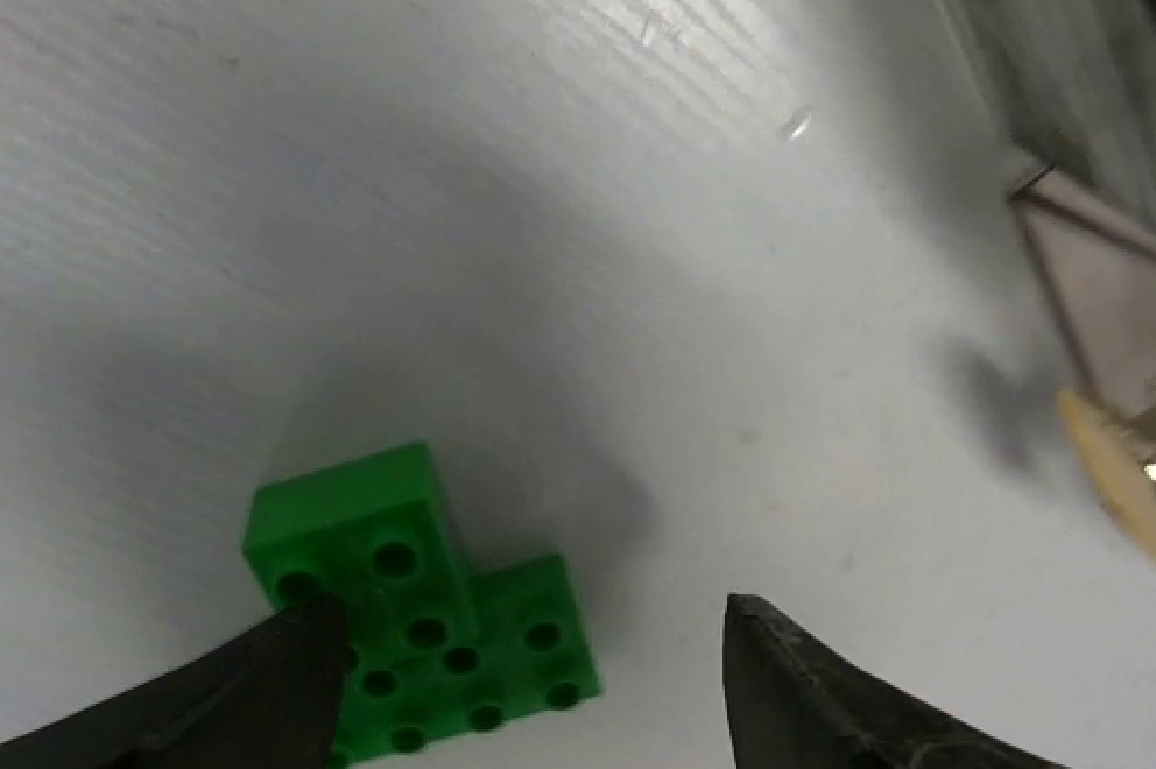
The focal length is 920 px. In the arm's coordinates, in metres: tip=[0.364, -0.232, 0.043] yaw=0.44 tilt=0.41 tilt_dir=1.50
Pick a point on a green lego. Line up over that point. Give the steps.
Green lego: at (462, 653)
Going straight down, the gripper lands at: (502, 526)
Error right in the image ≈ -0.009 m
Error up in the image ≈ -0.022 m
Image right, in the arm's axes = (cos(yaw), sin(yaw)) = (cos(0.44), sin(0.44)) = (0.905, 0.426)
Image up, in the arm's axes = (-sin(yaw), cos(yaw)) = (-0.426, 0.905)
Move = error right * image right + error up * image up = -0.009 * (0.905, 0.426) + (-0.022) * (-0.426, 0.905) = (0.001, -0.024) m
New position = tip + move = (0.364, -0.232) + (0.001, -0.024) = (0.365, -0.256) m
Length of the move = sqrt(0.001^2 + (-0.024)^2) = 0.024 m
Already lined up (within 0.02 m)? 0.024 >= 0.02, so no
